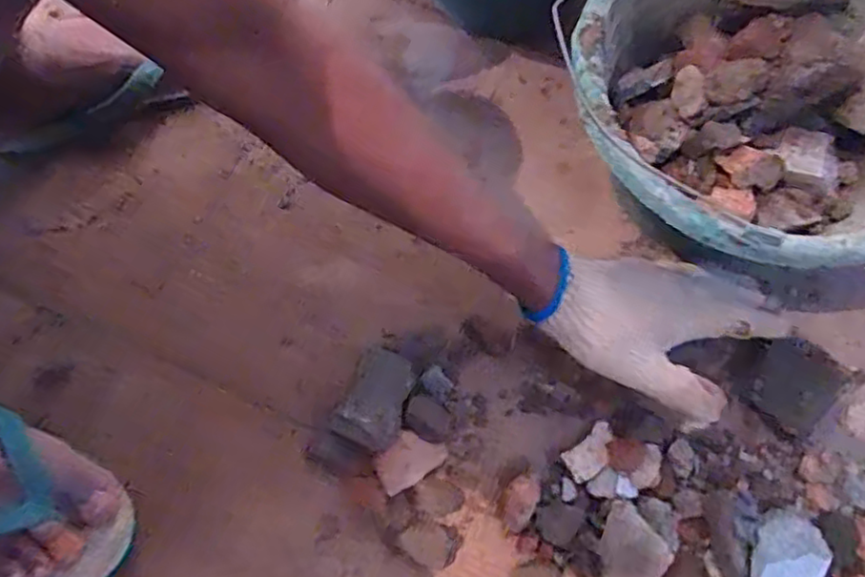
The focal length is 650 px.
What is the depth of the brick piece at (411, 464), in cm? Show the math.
Opposite edges: (383, 493), (444, 445)
True span ≈ 5.9 cm
Span in pixels = √((444 − 383)² + (493 − 445)²) = 78 px
Distance = focal length × true span / span in pixels = 650 × 5.9 / 78 = 49.2 cm
